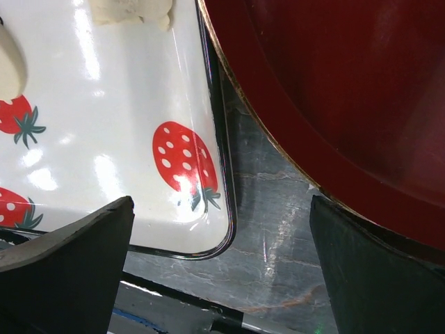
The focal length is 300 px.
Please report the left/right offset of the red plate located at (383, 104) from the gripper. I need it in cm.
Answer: 7.2 cm to the right
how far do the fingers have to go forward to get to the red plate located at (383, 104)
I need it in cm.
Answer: approximately 2.5 cm
